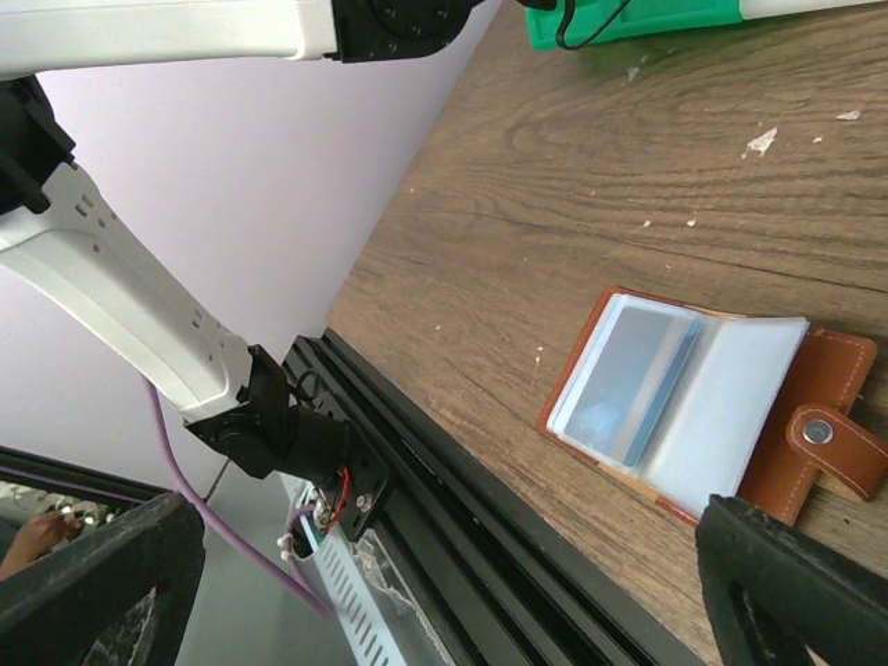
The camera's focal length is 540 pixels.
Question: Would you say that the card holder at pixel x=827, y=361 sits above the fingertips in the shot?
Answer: Yes.

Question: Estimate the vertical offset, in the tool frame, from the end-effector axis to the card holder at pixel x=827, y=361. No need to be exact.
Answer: Down: 35mm.

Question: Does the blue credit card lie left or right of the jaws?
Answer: Right.

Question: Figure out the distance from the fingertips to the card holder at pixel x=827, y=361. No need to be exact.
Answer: About 209mm.

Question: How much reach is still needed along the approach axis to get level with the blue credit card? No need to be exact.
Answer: About 193mm.

